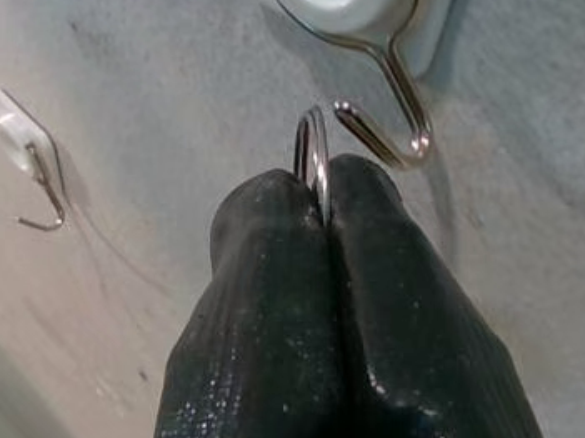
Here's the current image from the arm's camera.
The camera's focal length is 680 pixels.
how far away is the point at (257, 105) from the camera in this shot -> 16.5 centimeters
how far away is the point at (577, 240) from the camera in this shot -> 12.2 centimeters
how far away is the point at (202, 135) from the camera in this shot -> 19.2 centimeters
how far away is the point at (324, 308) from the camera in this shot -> 6.7 centimeters
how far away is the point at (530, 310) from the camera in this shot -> 14.2 centimeters
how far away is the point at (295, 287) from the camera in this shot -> 6.8 centimeters
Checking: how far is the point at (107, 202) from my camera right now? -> 28.2 centimeters
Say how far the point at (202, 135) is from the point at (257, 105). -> 3.3 centimeters
